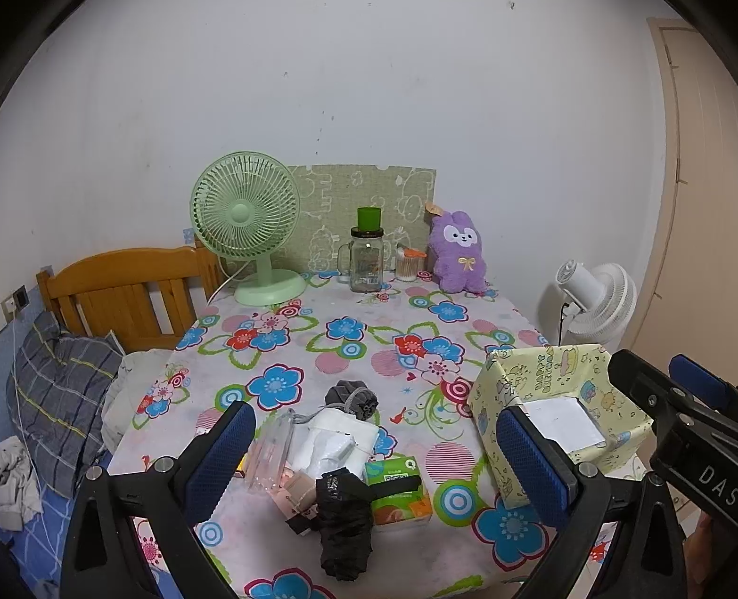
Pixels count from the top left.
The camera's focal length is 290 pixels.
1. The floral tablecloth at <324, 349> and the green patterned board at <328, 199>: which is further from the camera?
the green patterned board
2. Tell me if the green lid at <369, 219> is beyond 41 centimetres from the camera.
yes
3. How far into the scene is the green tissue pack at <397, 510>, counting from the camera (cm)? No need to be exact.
20 centimetres
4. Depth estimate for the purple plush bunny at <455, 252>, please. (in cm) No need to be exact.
66 centimetres
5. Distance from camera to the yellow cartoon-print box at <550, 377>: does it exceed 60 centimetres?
no
